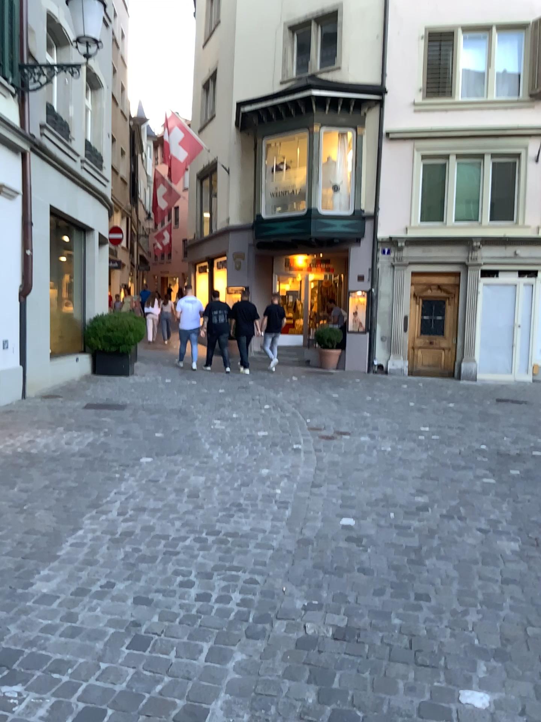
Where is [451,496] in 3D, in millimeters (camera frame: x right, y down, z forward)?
(1228, 969, 4082)

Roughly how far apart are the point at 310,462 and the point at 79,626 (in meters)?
2.83

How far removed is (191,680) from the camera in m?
2.07

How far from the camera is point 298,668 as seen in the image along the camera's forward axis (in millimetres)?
2148

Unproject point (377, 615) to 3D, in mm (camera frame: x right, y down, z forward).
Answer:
(451, 1090, 2514)

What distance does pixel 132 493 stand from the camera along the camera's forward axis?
3.97 m

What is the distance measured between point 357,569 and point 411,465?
2.09 metres

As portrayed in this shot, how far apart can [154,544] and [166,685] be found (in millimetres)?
1174

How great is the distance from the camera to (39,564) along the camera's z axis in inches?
114

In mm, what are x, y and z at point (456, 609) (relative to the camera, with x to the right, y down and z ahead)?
(796, 1089, 2566)

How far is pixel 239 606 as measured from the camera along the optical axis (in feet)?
8.43

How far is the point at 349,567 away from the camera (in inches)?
117

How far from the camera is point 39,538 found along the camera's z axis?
318 centimetres

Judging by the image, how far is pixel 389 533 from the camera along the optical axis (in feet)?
11.2

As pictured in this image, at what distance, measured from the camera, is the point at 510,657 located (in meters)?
2.22

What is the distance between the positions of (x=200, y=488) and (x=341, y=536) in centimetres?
120
